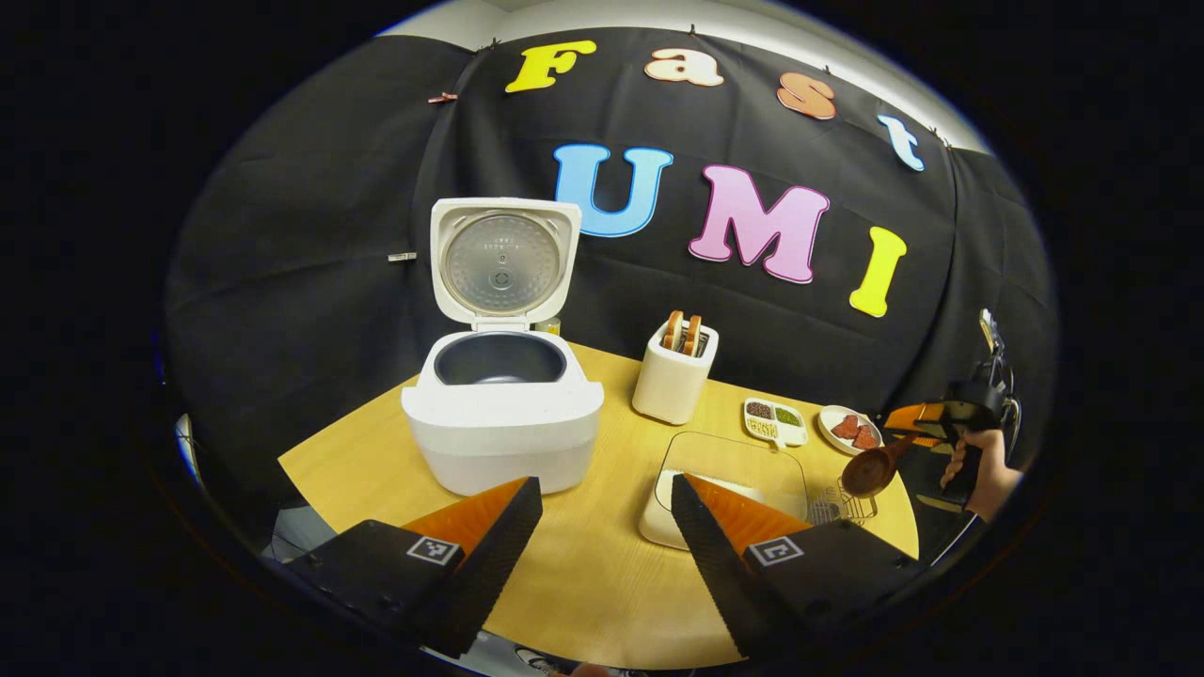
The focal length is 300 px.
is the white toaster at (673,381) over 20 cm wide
No
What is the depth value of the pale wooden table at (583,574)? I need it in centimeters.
The depth is 25.1 cm.
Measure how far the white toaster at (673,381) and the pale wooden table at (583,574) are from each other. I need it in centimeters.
That's roughly 37.2 cm.
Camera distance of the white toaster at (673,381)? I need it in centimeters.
The white toaster at (673,381) sits about 50.6 cm away.
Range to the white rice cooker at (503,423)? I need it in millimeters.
Roughly 258 mm.
